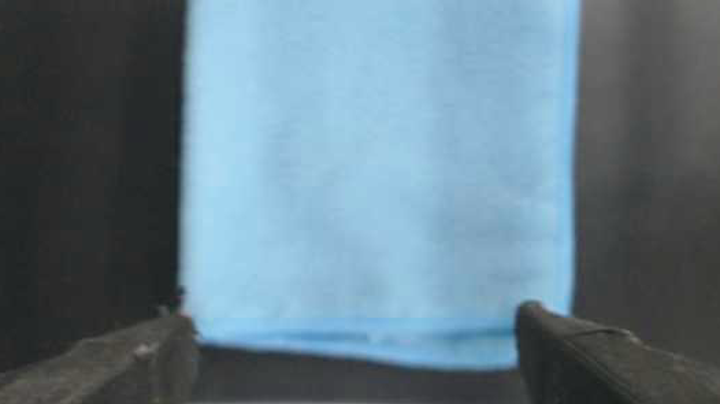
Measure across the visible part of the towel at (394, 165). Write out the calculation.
Actual span ≈ 14.7 cm
Edges: (183, 161), (571, 170)
Span in pixels = √((571 - 183)² + (170 - 161)²) = 388 px
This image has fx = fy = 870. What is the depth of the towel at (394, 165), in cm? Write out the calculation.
Depth = focal length × actual span / span in pixels = 870 × 14.7 / 388 = 33.0 cm
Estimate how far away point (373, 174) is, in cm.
32.6
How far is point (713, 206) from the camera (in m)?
0.343
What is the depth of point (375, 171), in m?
0.326
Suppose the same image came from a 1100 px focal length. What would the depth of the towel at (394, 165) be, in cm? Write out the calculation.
Depth = focal length × actual span / span in pixels = 1100 × 14.7 / 388 = 41.7 cm
